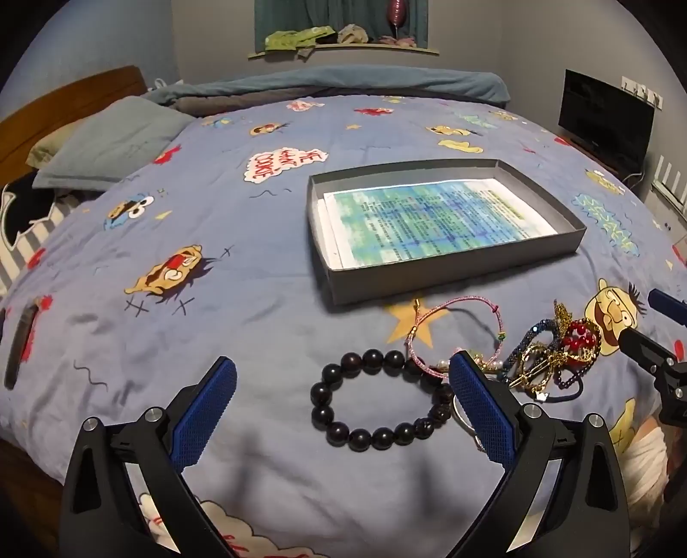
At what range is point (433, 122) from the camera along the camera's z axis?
2.013 feet

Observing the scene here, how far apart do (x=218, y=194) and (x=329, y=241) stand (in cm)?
23.0

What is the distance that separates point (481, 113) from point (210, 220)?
3.357 ft

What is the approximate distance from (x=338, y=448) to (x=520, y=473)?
0.430ft

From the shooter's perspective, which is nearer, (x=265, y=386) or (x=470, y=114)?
(x=265, y=386)

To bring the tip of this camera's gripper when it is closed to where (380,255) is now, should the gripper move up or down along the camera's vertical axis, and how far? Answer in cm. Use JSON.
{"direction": "up", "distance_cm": 6.1}

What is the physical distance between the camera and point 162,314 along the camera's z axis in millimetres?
199

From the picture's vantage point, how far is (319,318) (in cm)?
20.3

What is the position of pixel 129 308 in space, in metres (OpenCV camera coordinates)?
(-0.212, 0.024, 0.198)

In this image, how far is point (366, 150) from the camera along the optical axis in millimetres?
450

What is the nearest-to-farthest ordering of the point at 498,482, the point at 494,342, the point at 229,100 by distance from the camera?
the point at 498,482, the point at 494,342, the point at 229,100

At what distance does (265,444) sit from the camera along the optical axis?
144 mm

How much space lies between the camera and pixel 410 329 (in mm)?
194

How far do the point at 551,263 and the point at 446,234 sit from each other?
12.2 centimetres

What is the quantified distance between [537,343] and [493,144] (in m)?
0.540

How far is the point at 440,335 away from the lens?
7.50 inches

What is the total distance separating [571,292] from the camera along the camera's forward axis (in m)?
0.192

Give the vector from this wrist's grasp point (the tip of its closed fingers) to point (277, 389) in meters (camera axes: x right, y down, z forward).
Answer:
(-0.045, 0.037, 0.036)

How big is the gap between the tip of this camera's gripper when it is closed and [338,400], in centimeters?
5.6

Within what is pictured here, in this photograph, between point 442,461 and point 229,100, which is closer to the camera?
point 442,461

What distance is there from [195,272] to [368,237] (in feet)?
0.601

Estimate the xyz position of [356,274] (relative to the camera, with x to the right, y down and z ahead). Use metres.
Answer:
(0.009, -0.006, 0.186)

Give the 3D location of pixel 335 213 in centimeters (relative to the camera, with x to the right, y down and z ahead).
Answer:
(-1.0, -8.3, 30.3)

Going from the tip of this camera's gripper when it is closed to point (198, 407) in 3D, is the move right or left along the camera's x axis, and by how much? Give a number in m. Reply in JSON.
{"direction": "left", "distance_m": 0.048}

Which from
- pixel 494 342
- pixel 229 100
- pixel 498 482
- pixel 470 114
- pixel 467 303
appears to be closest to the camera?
pixel 498 482

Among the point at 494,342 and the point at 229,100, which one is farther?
the point at 229,100

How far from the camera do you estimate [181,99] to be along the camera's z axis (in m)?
0.851
